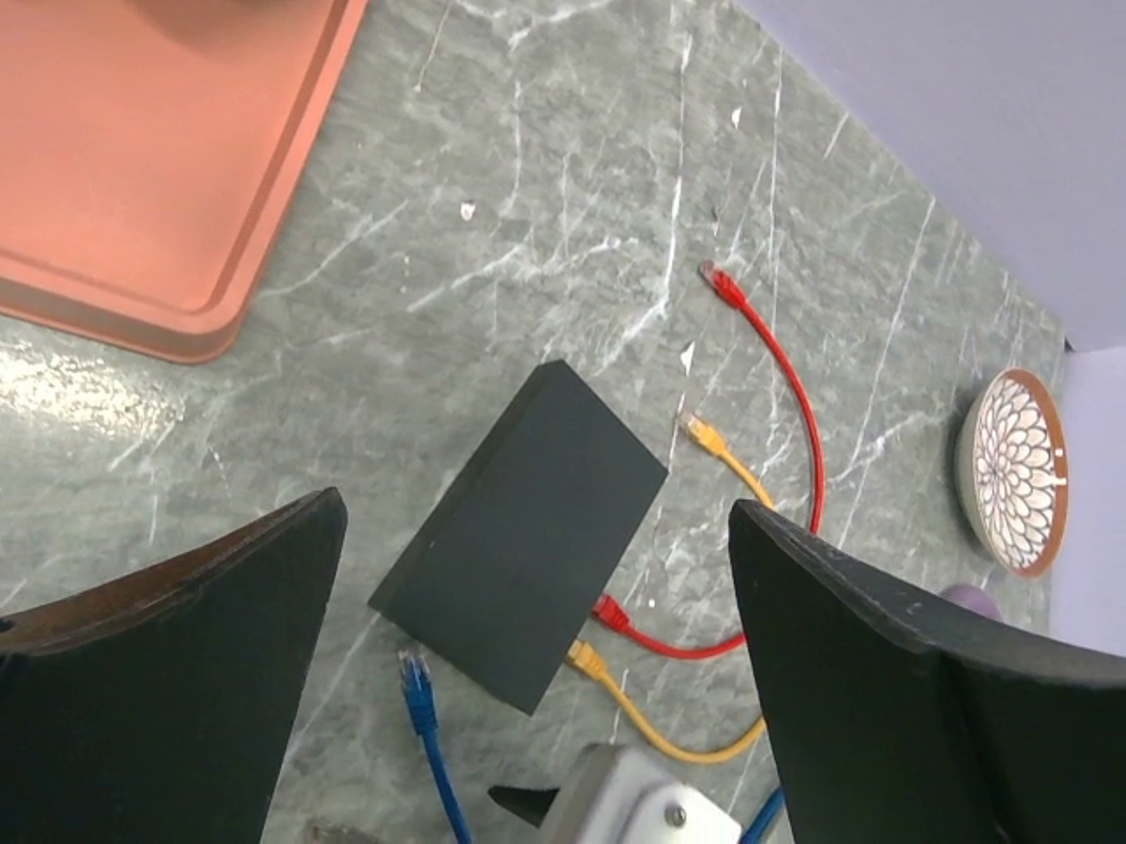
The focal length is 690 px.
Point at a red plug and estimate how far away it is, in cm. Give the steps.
Pixel: (725, 285)
Opposite edges: (701, 263), (745, 307)
Apparent size = √((745 - 701)² + (307 - 263)²) = 62 px
True size ≈ 4.5 cm
Depth = focal length · true size / apparent size = 690 · 4.5 / 62 = 50.1 cm
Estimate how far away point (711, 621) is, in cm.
45.8
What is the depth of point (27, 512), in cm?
25.8
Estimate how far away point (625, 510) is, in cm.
39.0
